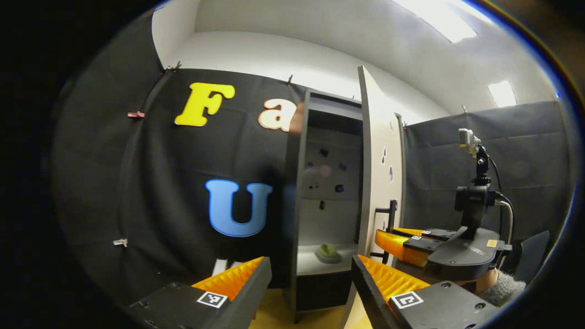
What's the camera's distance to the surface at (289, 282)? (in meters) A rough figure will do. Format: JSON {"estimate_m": 0.42}
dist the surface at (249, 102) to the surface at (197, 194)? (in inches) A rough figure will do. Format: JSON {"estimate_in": 24}
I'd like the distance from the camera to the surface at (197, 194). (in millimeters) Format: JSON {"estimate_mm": 731}
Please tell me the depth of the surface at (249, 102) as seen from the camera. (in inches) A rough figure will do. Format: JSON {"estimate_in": 36}
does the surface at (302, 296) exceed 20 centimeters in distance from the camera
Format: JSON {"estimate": true}
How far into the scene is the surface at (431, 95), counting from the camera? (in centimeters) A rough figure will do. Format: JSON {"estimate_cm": 197}
